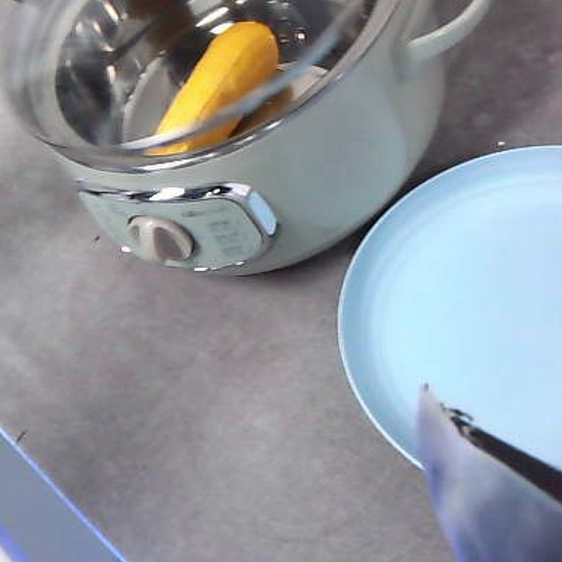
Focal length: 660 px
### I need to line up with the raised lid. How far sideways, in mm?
73 millimetres to the left

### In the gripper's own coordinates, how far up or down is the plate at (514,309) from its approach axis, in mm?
67 millimetres down

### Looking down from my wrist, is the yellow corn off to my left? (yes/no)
no

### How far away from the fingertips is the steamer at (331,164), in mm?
242 millimetres

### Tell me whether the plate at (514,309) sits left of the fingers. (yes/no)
no

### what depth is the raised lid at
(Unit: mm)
431 millimetres

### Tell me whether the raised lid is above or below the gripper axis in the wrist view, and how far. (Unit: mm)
49 millimetres up

